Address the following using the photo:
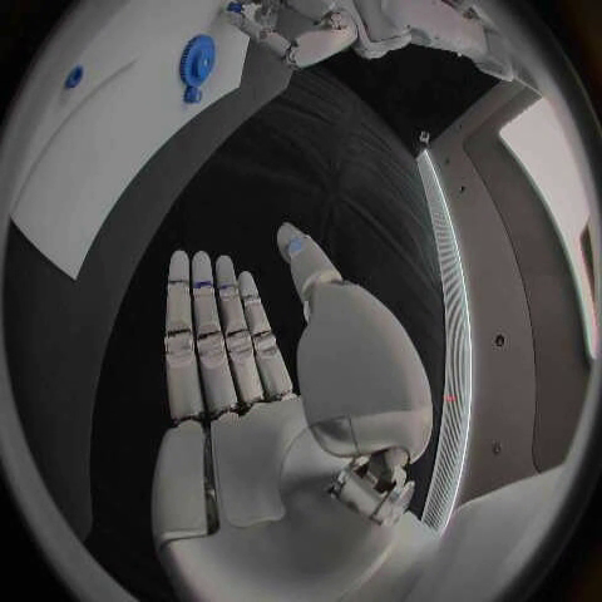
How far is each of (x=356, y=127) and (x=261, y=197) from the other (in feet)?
4.739

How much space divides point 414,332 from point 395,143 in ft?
7.218

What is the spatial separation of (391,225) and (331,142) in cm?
68.1

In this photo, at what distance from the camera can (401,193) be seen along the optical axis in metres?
1.335

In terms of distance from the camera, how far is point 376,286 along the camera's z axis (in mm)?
886

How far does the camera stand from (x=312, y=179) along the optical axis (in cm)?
86.5

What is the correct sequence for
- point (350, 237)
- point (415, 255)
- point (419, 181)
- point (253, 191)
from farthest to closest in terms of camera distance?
point (419, 181)
point (415, 255)
point (350, 237)
point (253, 191)

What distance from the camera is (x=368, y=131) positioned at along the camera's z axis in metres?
1.410

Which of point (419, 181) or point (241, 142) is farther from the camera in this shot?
point (419, 181)

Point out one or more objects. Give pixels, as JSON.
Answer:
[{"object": "board", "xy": [100, 151]}]

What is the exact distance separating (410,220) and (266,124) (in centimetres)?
136.6

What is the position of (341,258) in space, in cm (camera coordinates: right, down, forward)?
(23.2, -16.6, 82.1)

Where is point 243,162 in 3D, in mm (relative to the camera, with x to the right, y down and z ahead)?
(-263, -558, 717)

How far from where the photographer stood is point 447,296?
1.233 m

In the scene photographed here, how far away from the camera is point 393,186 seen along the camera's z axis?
128.7 centimetres

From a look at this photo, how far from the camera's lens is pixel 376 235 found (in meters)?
0.987

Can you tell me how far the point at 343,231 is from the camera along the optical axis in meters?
0.866

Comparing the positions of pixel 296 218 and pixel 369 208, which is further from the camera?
pixel 369 208
